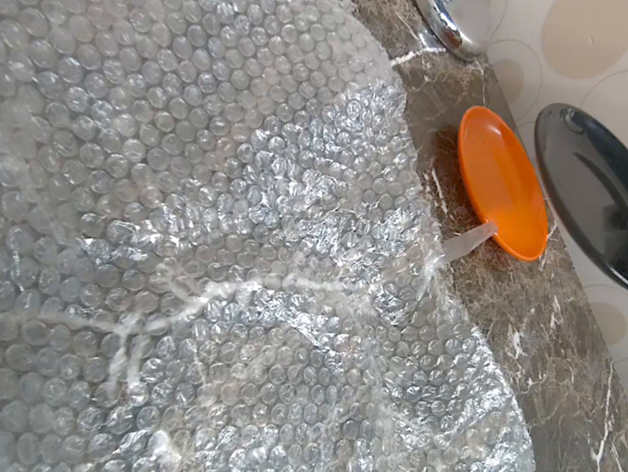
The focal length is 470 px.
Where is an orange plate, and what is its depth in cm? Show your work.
Position in the image: (493, 164)
Edges: (474, 106), (529, 260)
Size in pixels = √((529 − 474)² + (260 − 106)²) = 164 px
Actual size ≈ 14.9 cm
Distance from the camera = focal length × actual size ÷ size in pixels = 470 × 14.9 ÷ 164 = 42.7 cm
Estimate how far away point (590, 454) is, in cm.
45.3
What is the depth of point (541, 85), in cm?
61.4
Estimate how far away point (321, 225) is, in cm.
28.7
